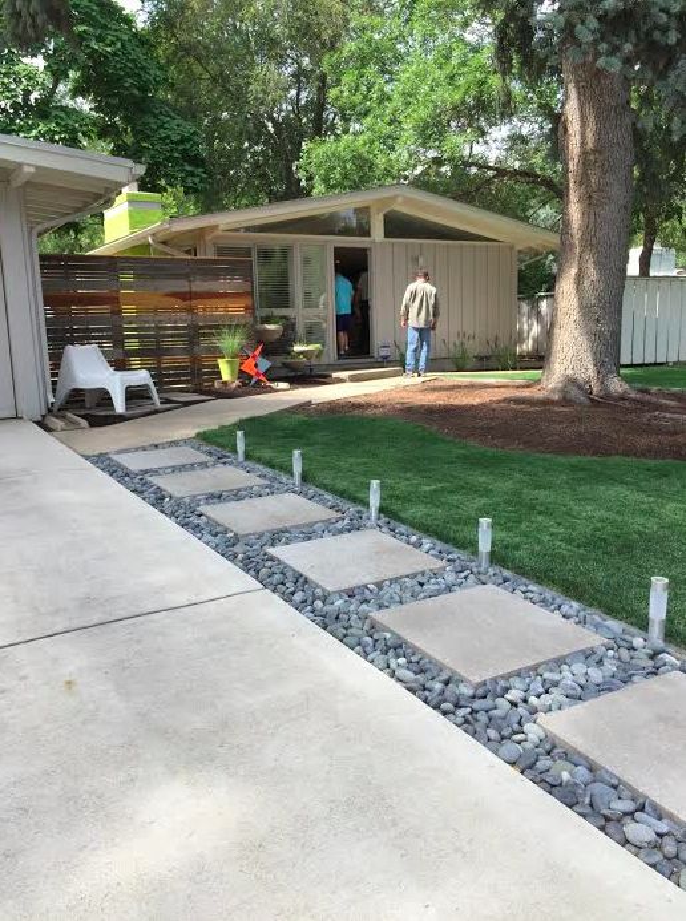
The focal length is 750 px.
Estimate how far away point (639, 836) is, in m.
1.76
